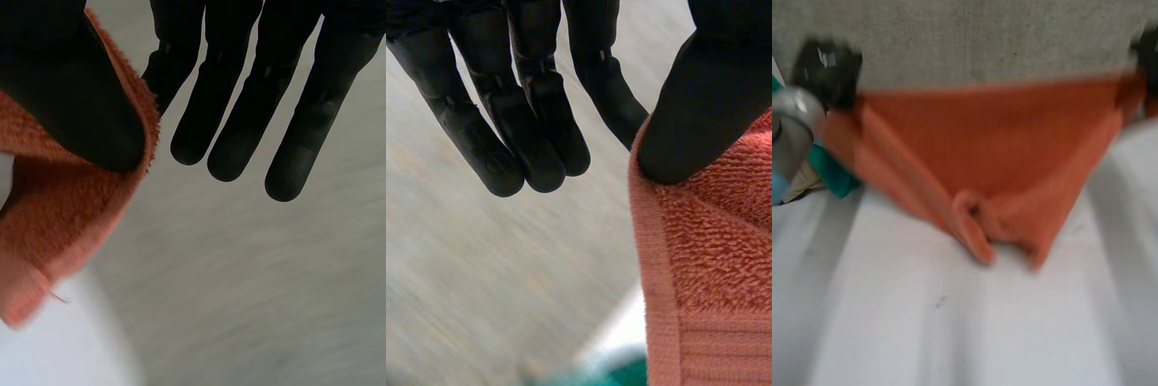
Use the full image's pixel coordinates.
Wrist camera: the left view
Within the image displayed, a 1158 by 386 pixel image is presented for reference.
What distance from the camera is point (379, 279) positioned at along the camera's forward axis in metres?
0.55

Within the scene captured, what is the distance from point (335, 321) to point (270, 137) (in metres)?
0.35

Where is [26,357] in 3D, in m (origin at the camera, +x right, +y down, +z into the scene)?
(-0.196, 0.193, 0.365)

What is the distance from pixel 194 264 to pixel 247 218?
0.430 feet

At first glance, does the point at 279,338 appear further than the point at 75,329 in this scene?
Yes

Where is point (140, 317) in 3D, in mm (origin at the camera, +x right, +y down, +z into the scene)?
(-103, 243, 618)

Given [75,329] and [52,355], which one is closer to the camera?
[52,355]

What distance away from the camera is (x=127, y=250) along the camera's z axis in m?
0.60

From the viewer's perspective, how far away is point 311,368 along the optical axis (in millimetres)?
590

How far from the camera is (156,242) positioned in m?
0.60

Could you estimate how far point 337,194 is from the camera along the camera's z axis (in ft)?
1.79

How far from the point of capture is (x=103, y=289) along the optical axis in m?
0.60

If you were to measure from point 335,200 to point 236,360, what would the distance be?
0.35 metres

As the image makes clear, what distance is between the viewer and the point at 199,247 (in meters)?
0.59

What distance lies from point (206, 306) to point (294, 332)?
0.546ft

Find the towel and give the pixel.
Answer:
[52, 209]

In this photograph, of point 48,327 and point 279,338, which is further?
point 279,338

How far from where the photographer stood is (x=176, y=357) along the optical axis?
0.62 meters
